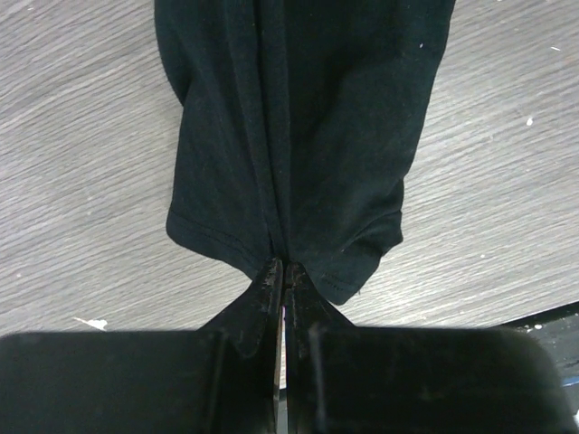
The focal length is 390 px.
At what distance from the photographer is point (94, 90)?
7.07 inches

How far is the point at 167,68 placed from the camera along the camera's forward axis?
175mm

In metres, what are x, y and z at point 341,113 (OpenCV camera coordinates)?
(0.025, -0.051, 0.192)

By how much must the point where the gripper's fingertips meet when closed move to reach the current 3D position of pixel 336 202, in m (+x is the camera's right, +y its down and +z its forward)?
(0.027, -0.026, 0.057)

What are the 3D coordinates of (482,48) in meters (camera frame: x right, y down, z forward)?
(0.087, -0.076, 0.175)

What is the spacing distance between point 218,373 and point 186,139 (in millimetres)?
167

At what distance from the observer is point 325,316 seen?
0.293 ft

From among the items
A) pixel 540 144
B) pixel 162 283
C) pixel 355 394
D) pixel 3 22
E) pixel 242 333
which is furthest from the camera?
pixel 162 283

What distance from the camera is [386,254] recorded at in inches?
8.85

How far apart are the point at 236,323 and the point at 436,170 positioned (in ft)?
0.50

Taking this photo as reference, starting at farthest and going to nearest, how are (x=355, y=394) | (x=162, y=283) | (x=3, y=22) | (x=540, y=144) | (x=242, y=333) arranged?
(x=162, y=283) > (x=540, y=144) > (x=3, y=22) > (x=242, y=333) > (x=355, y=394)

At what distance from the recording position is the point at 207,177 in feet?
0.66

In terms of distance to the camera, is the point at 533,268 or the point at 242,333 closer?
the point at 242,333

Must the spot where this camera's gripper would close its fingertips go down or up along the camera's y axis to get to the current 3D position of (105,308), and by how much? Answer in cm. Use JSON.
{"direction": "down", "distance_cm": 3.8}

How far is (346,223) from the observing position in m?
0.21

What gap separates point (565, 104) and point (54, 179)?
25.6 cm

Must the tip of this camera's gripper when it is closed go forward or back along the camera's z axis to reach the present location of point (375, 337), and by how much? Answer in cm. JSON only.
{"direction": "back", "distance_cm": 11.5}

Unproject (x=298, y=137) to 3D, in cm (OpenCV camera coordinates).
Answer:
(0.5, -4.0, 19.7)

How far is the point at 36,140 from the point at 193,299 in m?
0.12

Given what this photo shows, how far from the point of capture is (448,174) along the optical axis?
203 mm

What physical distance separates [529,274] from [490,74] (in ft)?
0.41

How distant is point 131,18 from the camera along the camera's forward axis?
0.546 ft

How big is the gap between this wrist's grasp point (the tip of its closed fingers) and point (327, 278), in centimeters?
8.6

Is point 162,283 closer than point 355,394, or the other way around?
point 355,394

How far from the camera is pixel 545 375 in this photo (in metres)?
0.03

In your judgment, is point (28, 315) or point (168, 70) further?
point (28, 315)

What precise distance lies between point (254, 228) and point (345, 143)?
0.07m
